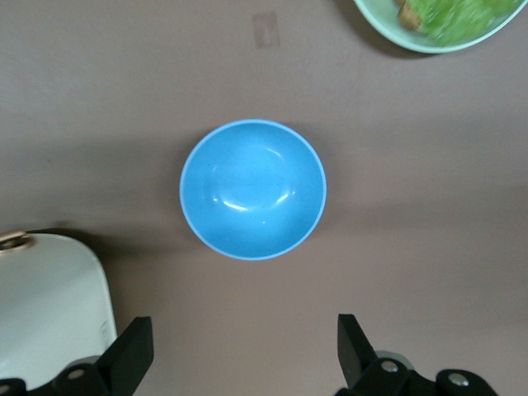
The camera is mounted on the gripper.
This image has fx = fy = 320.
Express the location of the cream toaster relative to the camera as a 3D vector in inches, with the axes being x right, y down, z forward.
[-7.2, 3.5, 10.5]

